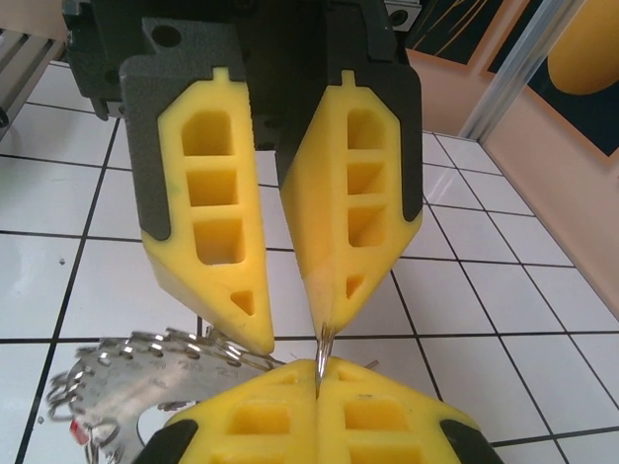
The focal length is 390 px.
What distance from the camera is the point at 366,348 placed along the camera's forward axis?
34.5 centimetres

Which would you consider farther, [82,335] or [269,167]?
[269,167]

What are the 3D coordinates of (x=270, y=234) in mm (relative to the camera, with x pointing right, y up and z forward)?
(-41, -3, 408)

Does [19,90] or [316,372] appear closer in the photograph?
[316,372]

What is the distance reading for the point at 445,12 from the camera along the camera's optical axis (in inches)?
24.18

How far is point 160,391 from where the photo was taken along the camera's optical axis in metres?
0.116

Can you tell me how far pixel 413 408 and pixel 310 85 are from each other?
8.3cm

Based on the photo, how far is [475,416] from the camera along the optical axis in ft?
1.075

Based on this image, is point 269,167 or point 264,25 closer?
point 264,25

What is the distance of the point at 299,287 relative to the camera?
0.370 metres

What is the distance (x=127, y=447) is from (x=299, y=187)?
0.105 meters

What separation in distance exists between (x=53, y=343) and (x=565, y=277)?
0.568 m

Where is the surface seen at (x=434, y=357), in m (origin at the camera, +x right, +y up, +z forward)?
(0.116, -0.116, 0.358)

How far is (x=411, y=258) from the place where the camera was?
0.446 m

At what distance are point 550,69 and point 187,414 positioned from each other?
2.565ft

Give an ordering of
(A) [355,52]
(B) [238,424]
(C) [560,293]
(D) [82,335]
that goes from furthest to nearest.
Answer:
(C) [560,293]
(D) [82,335]
(A) [355,52]
(B) [238,424]

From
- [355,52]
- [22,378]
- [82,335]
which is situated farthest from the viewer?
[82,335]

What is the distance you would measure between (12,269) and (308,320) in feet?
0.790

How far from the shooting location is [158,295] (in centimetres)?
32.1

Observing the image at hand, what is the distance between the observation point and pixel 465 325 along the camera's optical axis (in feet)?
1.307

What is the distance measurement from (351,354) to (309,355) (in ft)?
0.128

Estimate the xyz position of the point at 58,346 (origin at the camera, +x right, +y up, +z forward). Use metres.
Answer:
(-0.177, -0.080, 0.271)

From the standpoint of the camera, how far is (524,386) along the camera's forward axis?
14.39 inches
